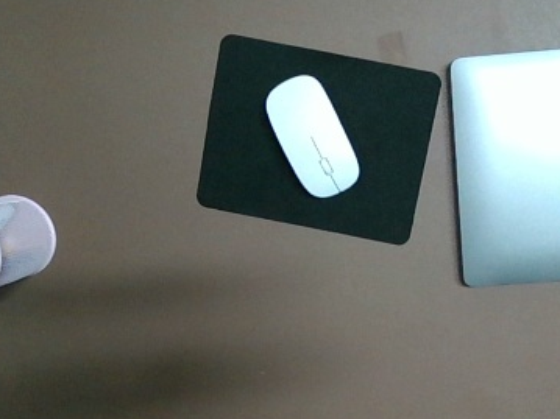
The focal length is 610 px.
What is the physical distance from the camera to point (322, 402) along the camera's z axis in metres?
0.587

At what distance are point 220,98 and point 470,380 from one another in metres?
0.359

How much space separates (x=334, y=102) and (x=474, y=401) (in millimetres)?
318

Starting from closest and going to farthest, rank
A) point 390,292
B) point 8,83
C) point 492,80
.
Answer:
point 492,80
point 390,292
point 8,83

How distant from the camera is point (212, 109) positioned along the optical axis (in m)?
0.580

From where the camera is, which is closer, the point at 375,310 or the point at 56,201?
the point at 375,310

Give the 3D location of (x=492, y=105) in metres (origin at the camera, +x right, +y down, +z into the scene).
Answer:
(0.191, -0.094, 0.529)

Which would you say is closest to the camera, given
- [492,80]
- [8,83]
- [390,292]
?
[492,80]

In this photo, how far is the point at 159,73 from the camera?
586mm

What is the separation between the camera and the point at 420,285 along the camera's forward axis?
56.1 centimetres

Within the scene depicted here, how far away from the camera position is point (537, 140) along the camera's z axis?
1.723 feet

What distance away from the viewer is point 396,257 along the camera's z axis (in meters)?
0.563

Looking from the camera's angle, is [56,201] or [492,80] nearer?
[492,80]

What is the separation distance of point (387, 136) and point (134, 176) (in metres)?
0.242

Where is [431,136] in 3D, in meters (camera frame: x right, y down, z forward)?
(0.140, -0.067, 0.548)

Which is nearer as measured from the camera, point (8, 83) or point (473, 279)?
point (473, 279)

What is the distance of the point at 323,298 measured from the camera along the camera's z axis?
1.896ft

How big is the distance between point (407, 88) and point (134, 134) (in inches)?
10.18

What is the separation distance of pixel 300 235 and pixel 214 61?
17.9cm

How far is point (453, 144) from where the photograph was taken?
543 millimetres

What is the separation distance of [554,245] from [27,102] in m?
0.512

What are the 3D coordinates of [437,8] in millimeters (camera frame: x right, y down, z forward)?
(142, -180, 537)

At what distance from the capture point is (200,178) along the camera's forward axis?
0.588m
